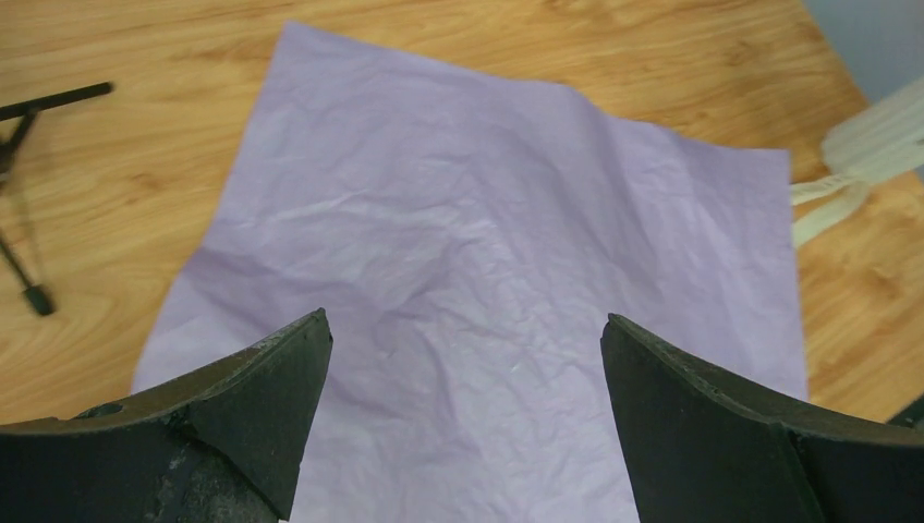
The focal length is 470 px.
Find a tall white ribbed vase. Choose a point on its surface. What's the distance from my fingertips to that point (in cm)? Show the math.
Where the fingertips would meet: at (465, 321), depth ≈ 14.9 cm
Tall white ribbed vase: at (874, 146), depth ≈ 50.9 cm
Ahead = object depth − fingertip depth = 50.9 − 14.9 = 36.0 cm
Right of the fingertips ≈ 44.4 cm
Down from the fingertips ≈ -14.8 cm
Straight-line distance = √(ahead² + right² + down²) = √(36.0² + 44.4² + (-14.8)²) = 59.0 cm
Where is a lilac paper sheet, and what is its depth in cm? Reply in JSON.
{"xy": [473, 213], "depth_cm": 42.4}
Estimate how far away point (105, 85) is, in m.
0.378
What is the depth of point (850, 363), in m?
0.477
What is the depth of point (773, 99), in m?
0.567
